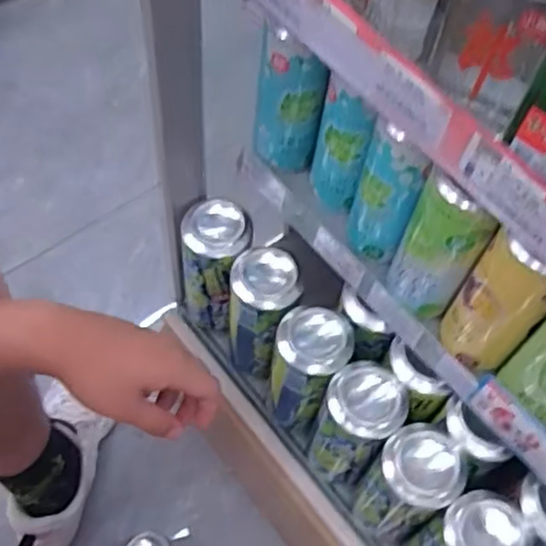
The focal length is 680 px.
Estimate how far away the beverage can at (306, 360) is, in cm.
62.5
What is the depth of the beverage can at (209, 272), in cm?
68.8
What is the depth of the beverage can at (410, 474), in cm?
57.9
